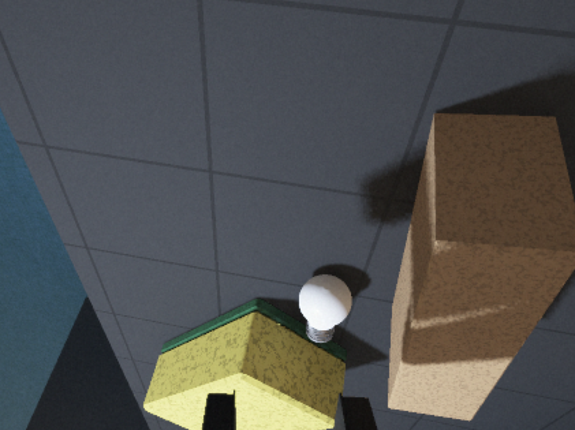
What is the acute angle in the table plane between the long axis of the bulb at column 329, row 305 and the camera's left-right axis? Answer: 88 degrees
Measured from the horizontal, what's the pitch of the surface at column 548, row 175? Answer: 90 degrees
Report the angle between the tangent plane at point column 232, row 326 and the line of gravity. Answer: 4 degrees
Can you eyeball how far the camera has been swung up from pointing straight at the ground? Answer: 49 degrees
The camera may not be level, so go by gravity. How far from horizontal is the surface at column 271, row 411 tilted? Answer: 0 degrees
